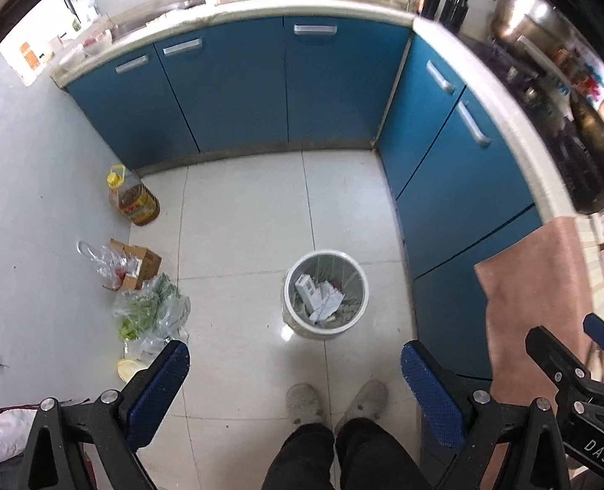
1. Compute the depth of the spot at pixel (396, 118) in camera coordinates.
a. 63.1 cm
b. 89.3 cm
b
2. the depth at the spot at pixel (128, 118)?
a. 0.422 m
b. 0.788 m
b
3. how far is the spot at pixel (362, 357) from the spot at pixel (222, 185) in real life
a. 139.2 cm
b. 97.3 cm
b
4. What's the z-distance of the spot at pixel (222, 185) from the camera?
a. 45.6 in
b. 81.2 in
a
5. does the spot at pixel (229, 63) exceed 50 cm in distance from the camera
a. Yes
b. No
a
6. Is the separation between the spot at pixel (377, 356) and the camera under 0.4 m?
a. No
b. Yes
a
